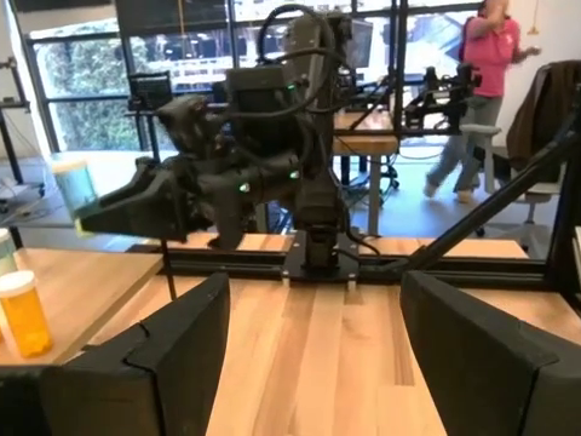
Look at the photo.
In the real scene, point (338, 225) and point (114, 326) are separated by 37.4 centimeters, point to point.
Taking depth into account, point (78, 58) and point (286, 380) are 503.4 centimeters apart.
Measured from the camera, point (338, 225) is 63.6 centimeters away.
